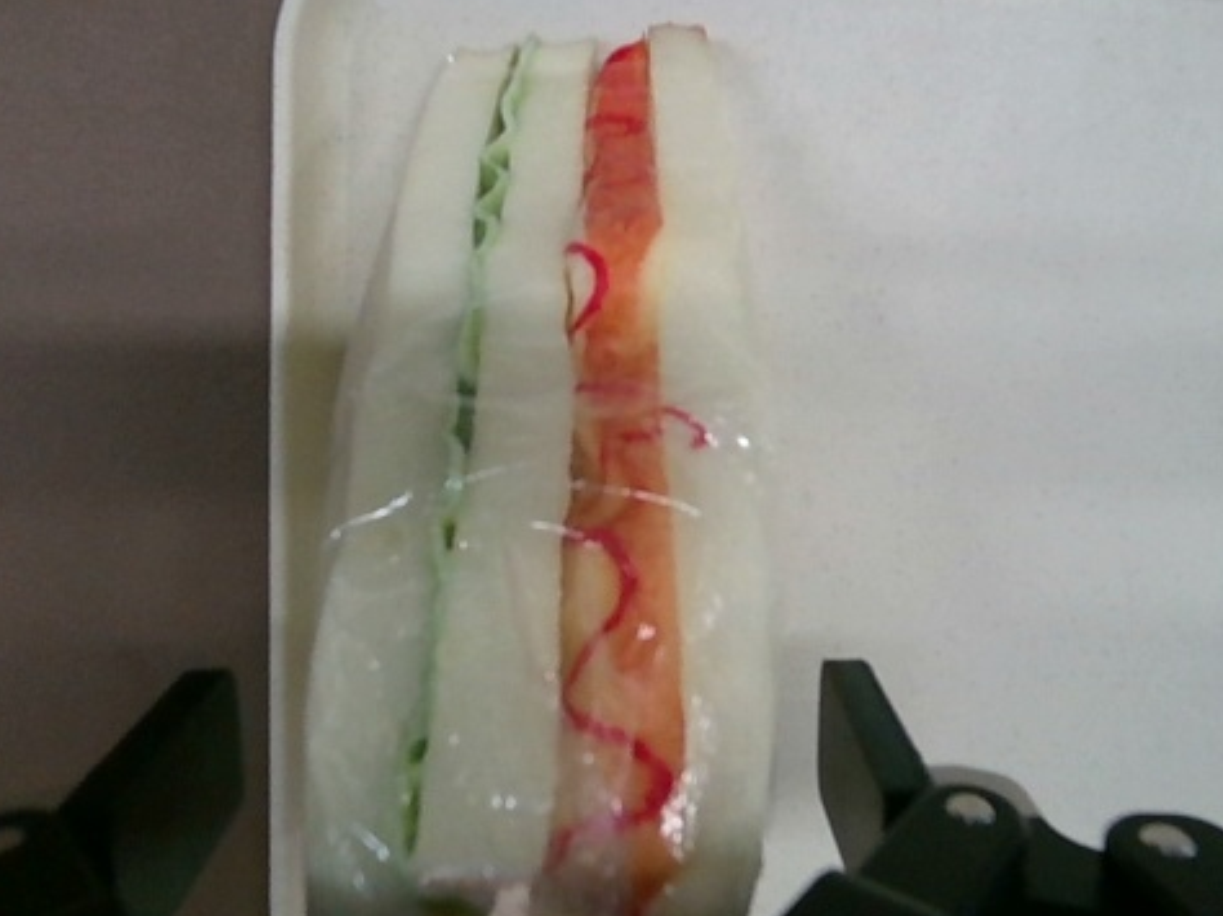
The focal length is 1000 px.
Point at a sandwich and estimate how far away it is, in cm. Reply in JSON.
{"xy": [543, 504], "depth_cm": 12.6}
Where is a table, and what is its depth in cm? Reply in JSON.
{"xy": [47, 483], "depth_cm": 19.8}
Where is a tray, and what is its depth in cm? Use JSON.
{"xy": [1079, 251], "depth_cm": 19.7}
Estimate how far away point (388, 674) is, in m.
0.118
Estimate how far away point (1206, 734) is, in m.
0.208
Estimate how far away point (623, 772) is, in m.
0.114
